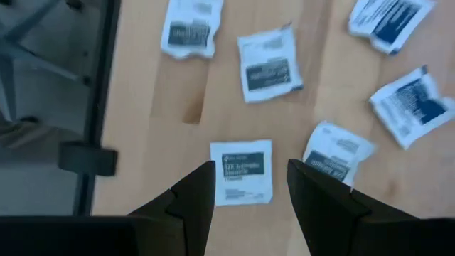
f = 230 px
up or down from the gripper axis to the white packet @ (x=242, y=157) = down
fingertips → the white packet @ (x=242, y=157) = 0.086m
